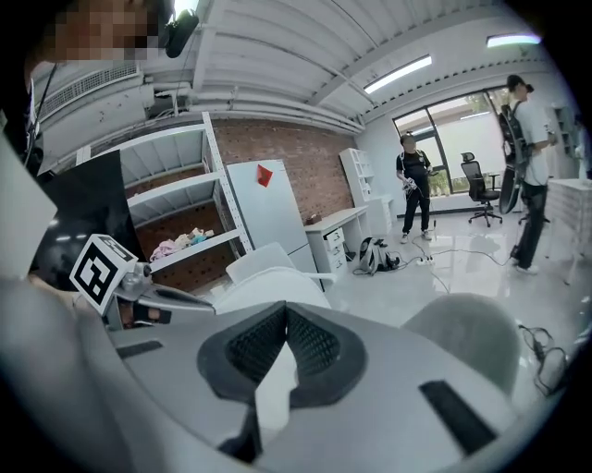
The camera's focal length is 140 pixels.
[INFO] depth difference (point 318,136 farther than point 297,268): 1.0 m
[INFO] closer to viewer point 357,269 vs point 260,163: point 260,163
[INFO] far object point 209,163 vs point 362,213: point 362,213
[INFO] point 227,121 depth estimate: 1.4 m
[INFO] point 362,213 to point 227,121 dist: 2.2 m
[INFO] point 318,136 ↔ point 260,163 distance: 1.9 m
[INFO] 3D distance between point 209,163 and point 297,268: 1.4 m
